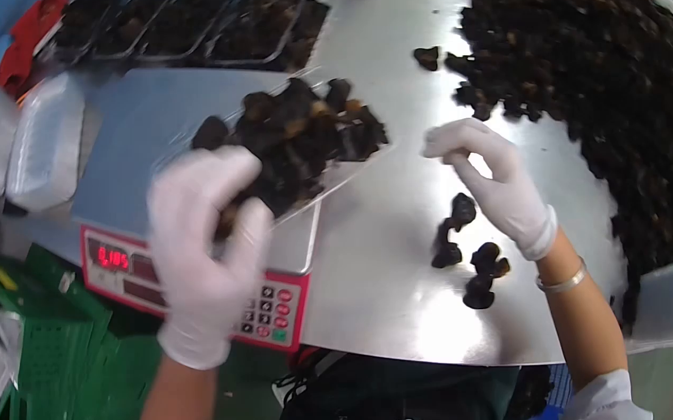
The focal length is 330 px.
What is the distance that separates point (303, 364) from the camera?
0.628 m

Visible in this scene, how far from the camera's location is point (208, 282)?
18.4 centimetres

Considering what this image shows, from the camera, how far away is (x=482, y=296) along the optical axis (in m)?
0.385

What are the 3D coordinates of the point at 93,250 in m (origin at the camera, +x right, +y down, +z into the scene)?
(-0.306, 0.060, 0.330)

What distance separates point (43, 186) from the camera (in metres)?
0.366

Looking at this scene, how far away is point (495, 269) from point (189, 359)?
370 mm

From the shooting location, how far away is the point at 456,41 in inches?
19.70

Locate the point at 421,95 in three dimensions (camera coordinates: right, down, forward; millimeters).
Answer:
(135, -173, 471)

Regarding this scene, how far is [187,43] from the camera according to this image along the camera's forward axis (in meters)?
0.437

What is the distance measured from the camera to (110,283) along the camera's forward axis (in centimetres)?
33.6

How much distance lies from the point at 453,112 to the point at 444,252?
0.211m

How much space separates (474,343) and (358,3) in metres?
0.607

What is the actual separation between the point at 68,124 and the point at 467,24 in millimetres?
753

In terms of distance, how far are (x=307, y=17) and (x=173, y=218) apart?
18.44 inches

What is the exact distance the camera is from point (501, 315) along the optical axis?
377 mm

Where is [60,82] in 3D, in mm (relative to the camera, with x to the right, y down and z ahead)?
(-488, -220, 393)

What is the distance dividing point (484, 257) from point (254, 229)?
32.3 centimetres

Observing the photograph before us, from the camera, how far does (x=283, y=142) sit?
10.91 inches
